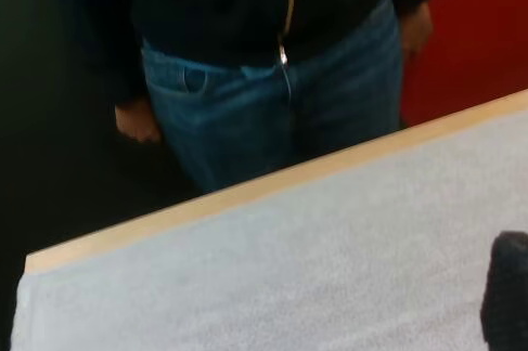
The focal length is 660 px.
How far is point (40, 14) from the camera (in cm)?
108.1
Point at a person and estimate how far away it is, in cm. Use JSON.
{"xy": [272, 31], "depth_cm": 86.8}
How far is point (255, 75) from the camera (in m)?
0.90
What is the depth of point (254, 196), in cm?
84.3
